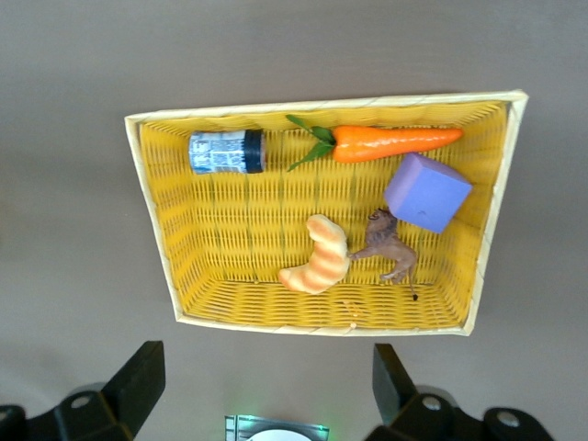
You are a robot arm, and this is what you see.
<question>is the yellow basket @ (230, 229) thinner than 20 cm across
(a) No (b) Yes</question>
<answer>(a) No</answer>
